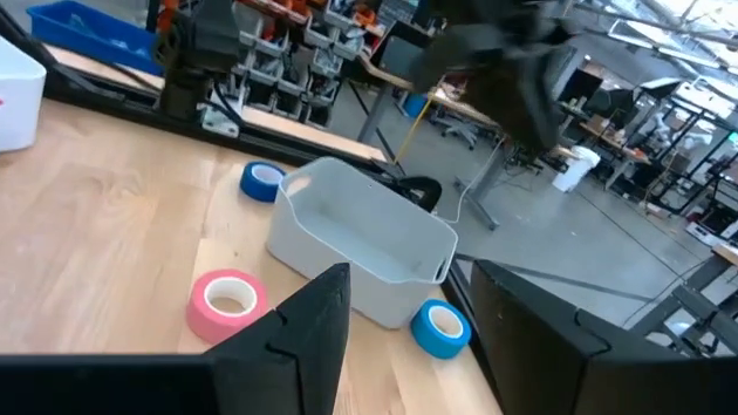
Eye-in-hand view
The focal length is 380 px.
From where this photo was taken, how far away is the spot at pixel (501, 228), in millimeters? 3065 mm.
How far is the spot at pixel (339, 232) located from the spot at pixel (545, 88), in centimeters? About 30.7 cm, straight-line.
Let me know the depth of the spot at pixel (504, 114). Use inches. I'd estimate 10.8 in.
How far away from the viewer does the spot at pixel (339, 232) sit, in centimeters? Close to 50.3 cm.
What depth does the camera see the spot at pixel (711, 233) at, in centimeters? Somewhere near 467.7 cm.
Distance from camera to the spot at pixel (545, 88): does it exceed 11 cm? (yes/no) yes
